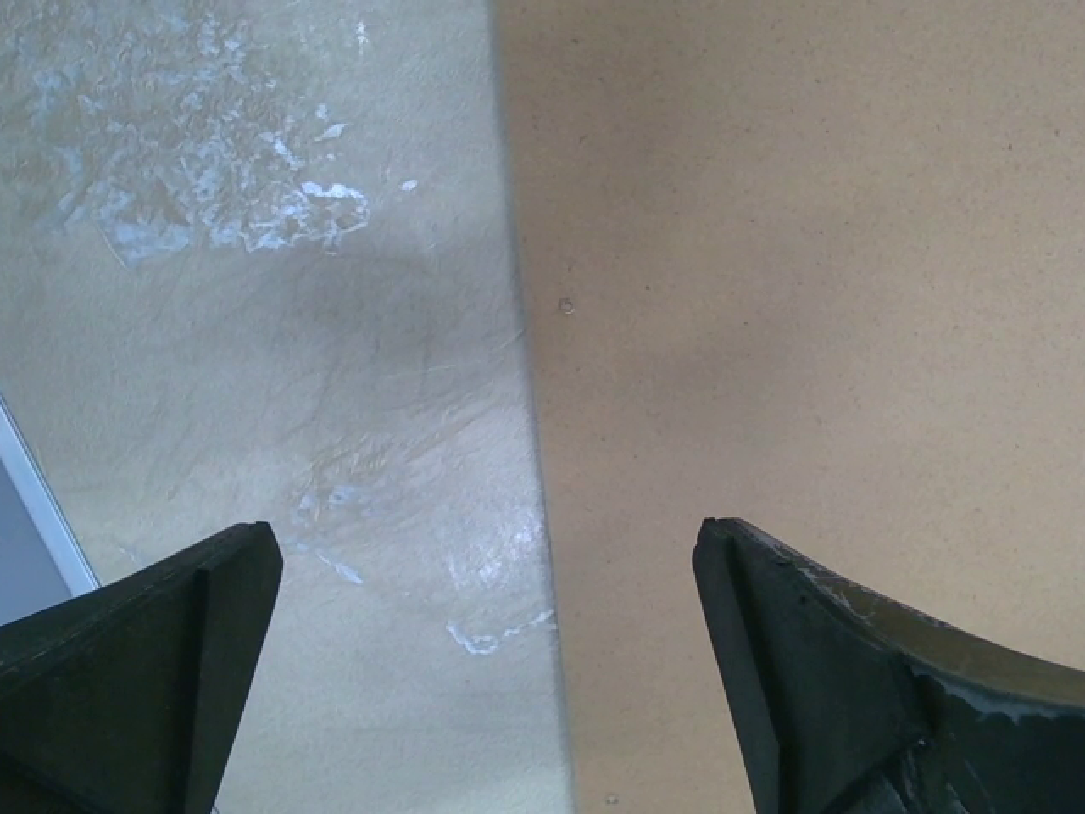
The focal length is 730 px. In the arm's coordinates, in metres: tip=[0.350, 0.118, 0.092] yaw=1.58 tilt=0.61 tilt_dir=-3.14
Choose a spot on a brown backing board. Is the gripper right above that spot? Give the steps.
Brown backing board: pixel (879, 204)
Where the gripper would land: (499, 440)
Gap right in the image ≈ 0.110 m
Gap up in the image ≈ 0.071 m
Image right, in the arm's axes = (cos(yaw), sin(yaw)) = (cos(1.58), sin(1.58)) = (-0.009, 1.000)
Image up, in the arm's axes = (-sin(yaw), cos(yaw)) = (-1.000, -0.009)
Move = gap right · image right + gap up · image up = 0.110 · (-0.009, 1.000) + 0.071 · (-1.000, -0.009) = (-0.072, 0.109) m
New position = tip + move = (0.350, 0.118) + (-0.072, 0.109) = (0.278, 0.227) m
Length of the move = √((-0.072)² + 0.109²) = 0.131 m
Lined up (within 0.02 m)? 0.131 ≥ 0.02, so no
